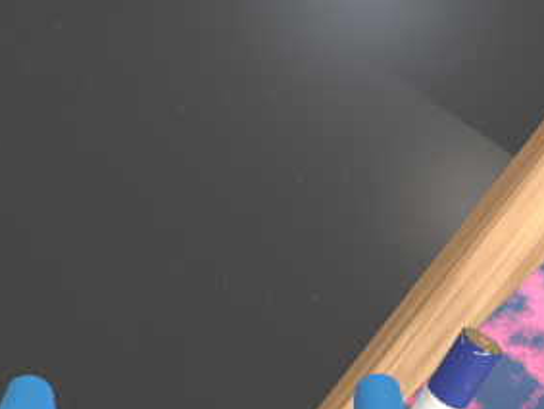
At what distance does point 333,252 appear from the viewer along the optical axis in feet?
4.468

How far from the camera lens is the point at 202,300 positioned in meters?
1.390

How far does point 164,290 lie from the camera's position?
138.5cm

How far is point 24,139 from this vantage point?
130.3cm

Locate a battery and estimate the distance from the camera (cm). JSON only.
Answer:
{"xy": [450, 392], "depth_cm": 42.5}

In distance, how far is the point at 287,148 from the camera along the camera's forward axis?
51.44 inches
